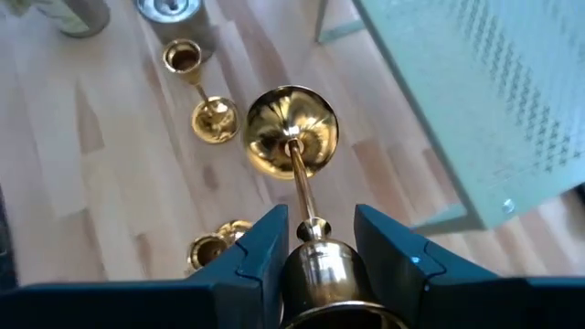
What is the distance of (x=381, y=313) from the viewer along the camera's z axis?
7.0 centimetres

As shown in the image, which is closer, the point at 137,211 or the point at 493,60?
the point at 493,60

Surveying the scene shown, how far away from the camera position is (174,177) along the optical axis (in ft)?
1.291

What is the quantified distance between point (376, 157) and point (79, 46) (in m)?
0.459

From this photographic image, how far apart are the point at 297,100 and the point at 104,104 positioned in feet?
1.150

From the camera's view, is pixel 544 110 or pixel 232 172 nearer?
pixel 544 110

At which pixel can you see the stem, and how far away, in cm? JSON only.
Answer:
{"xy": [302, 178], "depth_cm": 14.1}

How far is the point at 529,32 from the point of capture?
300mm

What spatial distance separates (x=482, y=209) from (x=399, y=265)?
23.0 cm

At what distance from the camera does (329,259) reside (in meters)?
0.080

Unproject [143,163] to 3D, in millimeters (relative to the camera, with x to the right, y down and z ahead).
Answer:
(-209, -1, 395)

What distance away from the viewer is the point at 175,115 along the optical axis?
413mm

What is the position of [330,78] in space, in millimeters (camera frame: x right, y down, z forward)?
(47, -128, 441)

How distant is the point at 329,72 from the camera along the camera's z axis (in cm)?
44.2

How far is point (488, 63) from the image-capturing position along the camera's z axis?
28.9 cm

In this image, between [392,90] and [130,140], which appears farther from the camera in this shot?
[392,90]

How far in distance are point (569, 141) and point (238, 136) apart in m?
0.364

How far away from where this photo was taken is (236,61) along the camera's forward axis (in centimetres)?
43.7
